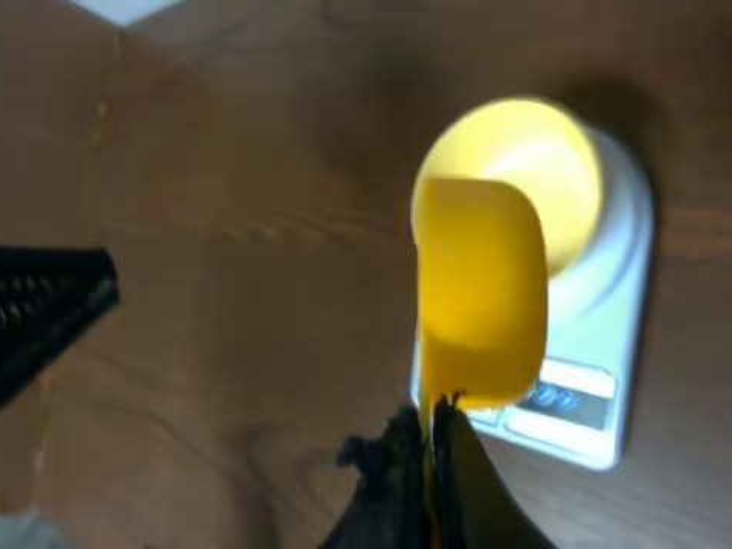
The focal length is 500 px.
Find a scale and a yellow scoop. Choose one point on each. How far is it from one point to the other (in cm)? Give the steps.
Scale: at (565, 421), depth ≈ 31.3 cm
Yellow scoop: at (507, 220), depth ≈ 11.1 cm
Gap across the image ≈ 13.1 cm
Depth gap = 31.3 - 11.1 = 20.2 cm
Distance = sqrt(gap across the image^2 + depth gap^2) = sqrt(13.1^2 + 20.2^2) = 24.1 cm
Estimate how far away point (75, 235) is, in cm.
80.9
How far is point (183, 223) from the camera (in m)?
0.633
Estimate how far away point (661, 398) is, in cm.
30.0
